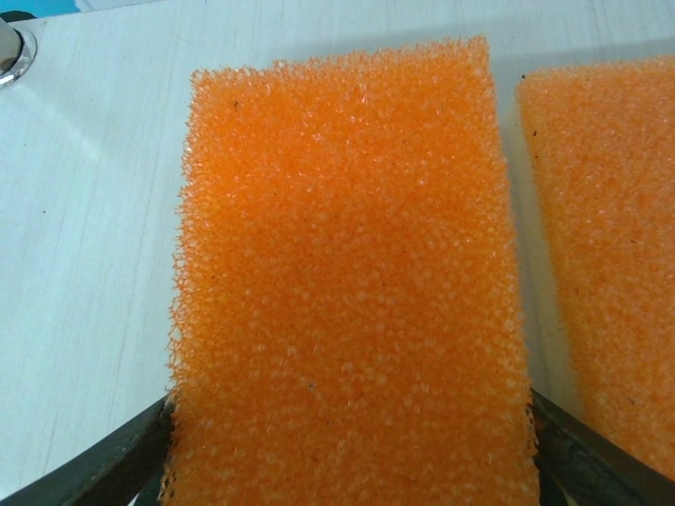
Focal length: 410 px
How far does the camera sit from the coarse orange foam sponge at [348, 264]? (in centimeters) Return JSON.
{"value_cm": 9.0}
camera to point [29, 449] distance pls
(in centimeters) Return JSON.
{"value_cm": 11.4}
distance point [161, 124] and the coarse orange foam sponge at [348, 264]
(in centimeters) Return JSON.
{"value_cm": 9.5}
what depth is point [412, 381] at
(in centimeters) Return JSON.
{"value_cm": 8.1}
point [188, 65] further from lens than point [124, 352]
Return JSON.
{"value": true}
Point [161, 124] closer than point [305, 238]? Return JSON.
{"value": false}
